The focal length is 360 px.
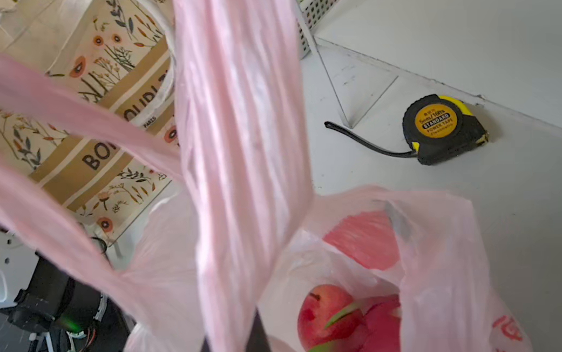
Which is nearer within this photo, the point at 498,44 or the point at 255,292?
the point at 255,292

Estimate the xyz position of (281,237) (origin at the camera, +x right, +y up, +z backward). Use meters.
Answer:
(0.000, -0.010, -0.072)

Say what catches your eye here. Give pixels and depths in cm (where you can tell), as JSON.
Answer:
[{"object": "red apple", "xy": [323, 307]}, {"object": "cream canvas tote", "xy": [96, 54], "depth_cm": 43.7}, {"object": "magenta dragon fruit", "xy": [378, 336]}, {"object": "tape measure", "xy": [438, 127], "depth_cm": 42.2}]

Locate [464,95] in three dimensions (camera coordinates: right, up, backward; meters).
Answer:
(0.135, 0.058, -0.285)

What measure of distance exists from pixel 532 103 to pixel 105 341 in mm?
514

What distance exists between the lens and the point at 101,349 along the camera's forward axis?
0.48 m

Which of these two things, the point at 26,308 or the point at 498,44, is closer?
the point at 498,44

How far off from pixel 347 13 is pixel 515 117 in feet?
0.60

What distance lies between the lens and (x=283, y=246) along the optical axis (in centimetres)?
7.3

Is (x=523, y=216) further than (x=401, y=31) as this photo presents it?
Yes

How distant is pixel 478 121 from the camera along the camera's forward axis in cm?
41.1

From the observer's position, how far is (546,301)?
353 millimetres

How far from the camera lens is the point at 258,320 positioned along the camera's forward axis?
8.8 centimetres

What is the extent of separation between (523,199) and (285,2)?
1.329ft

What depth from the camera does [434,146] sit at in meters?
0.42

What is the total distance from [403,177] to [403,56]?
16.4 cm

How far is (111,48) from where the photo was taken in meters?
0.45

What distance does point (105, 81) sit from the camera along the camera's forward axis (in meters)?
0.46
